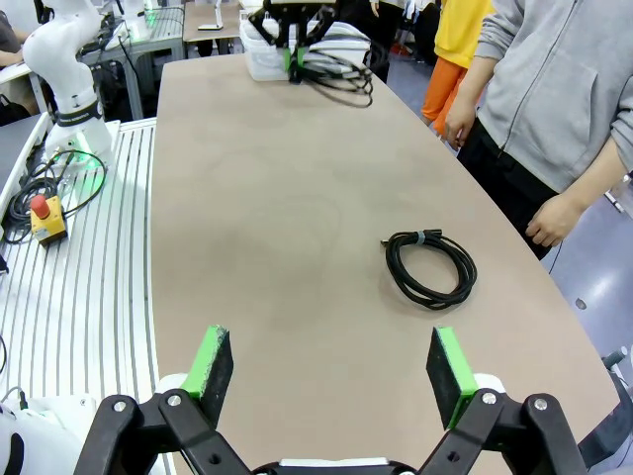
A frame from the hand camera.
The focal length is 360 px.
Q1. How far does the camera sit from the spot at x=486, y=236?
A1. 56 centimetres

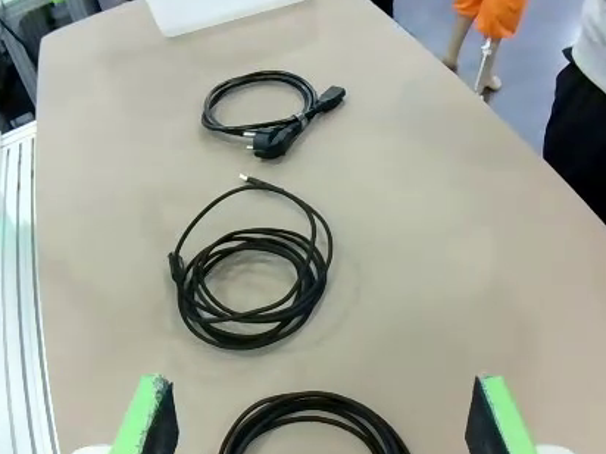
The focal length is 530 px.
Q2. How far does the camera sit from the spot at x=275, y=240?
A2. 55 centimetres

